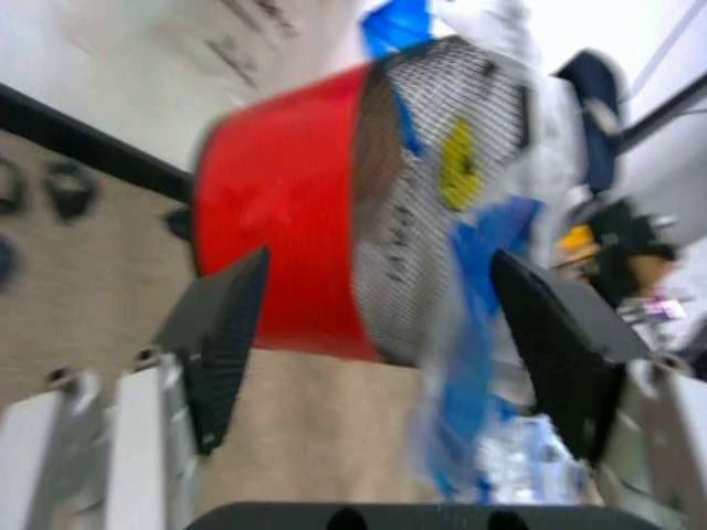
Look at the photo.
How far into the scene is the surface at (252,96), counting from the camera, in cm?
around 50.2 centimeters
